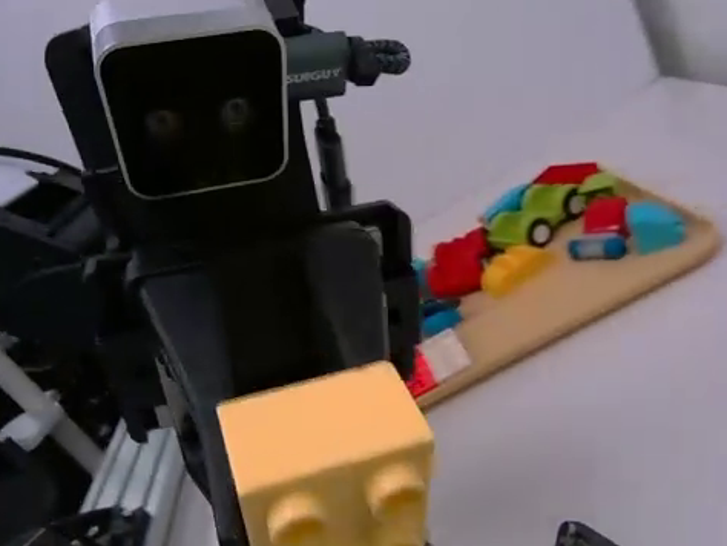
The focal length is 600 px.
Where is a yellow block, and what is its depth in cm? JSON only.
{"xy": [327, 453], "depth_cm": 9.3}
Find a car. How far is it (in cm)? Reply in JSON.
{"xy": [528, 212], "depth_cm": 59.4}
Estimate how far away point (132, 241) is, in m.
0.186
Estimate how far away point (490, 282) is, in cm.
55.9
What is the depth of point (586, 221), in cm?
52.8
